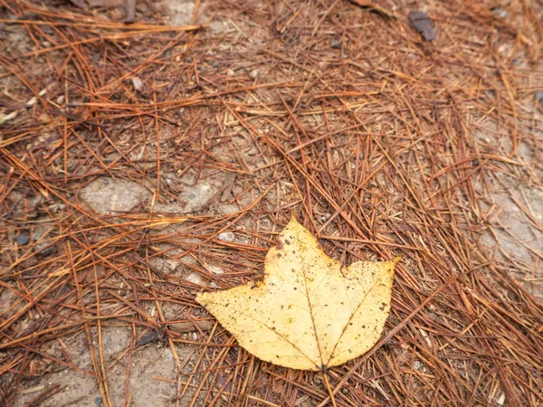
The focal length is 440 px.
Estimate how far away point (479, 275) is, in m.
0.255
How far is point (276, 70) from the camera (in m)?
0.310
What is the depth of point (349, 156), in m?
0.281
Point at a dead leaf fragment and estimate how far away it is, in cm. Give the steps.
Position in the image: (307, 305)
Edge pixels: (202, 305), (390, 296)
Size in pixels = √((390 - 202)² + (305 - 296)²) = 188 px
Real size ≈ 9.3 cm
Depth = focal length × real size / size in pixels = 440 × 9.3 / 188 = 21.8 cm
